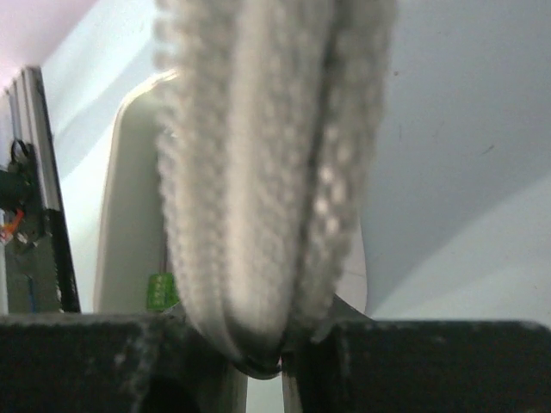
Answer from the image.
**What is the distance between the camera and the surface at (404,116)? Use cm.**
The surface at (404,116) sits about 31.4 cm away.

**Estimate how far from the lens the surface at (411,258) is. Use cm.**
Depth: 28.3 cm.

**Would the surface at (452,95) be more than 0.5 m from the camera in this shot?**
No

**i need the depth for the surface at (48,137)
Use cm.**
Close to 62.5 cm.

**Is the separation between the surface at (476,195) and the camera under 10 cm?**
No

